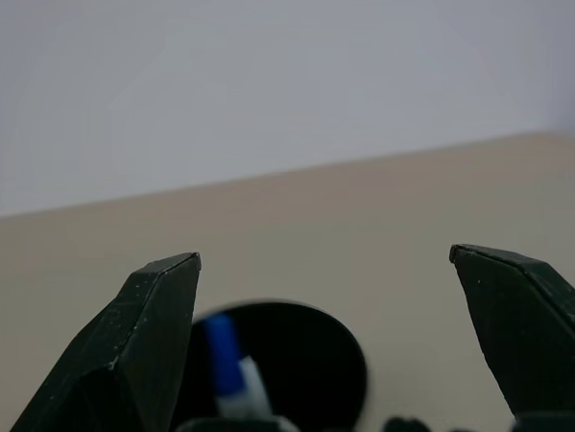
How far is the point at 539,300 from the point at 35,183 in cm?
64.8

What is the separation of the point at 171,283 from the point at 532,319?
0.07 metres

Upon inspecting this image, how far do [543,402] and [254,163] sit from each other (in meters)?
0.57

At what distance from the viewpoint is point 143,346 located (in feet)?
0.21

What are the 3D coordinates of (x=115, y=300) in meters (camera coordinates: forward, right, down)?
(0.070, -0.032, 0.016)

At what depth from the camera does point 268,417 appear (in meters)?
0.18

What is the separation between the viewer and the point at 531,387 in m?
0.07

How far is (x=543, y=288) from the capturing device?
68mm

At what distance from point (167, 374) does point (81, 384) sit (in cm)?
2.0

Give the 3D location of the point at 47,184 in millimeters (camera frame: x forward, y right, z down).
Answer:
(562, -358, -47)

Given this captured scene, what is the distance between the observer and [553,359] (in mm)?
64

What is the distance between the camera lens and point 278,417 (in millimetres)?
179

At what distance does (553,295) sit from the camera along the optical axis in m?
0.07

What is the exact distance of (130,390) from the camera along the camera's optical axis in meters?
0.06

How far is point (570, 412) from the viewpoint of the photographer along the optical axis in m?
0.06

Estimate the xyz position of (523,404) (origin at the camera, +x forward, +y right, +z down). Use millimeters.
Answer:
(73, 46, 37)

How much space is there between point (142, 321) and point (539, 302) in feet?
0.23
